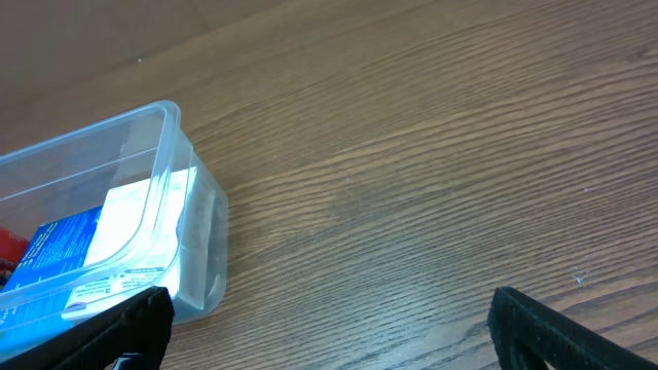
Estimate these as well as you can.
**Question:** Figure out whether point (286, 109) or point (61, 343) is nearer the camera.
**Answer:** point (61, 343)

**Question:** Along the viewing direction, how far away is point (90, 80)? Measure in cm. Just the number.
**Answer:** 56.0

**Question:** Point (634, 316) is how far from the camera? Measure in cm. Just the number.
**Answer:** 16.9

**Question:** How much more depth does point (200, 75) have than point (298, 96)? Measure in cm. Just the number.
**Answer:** 9.5

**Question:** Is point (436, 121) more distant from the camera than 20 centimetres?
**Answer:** Yep

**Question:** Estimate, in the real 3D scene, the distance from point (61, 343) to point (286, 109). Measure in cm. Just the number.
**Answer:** 31.7

